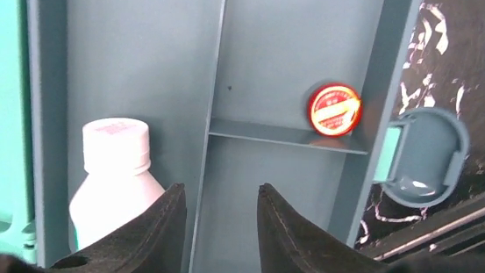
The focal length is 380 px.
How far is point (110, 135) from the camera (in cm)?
16.5
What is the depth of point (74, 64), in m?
0.190
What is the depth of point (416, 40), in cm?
27.8
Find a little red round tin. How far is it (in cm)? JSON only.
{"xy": [334, 104], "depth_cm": 18.1}
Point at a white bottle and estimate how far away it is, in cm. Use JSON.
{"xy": [119, 190], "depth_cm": 17.0}
